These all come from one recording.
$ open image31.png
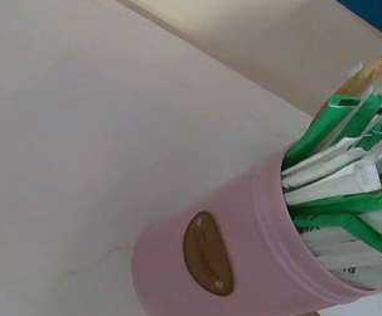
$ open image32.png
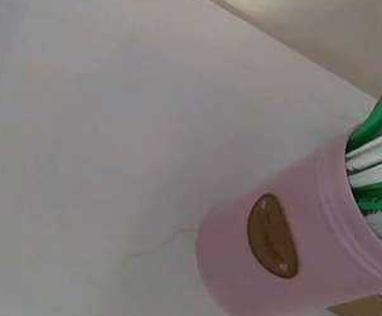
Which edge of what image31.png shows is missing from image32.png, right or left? right
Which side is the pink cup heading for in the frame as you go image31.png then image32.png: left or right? right
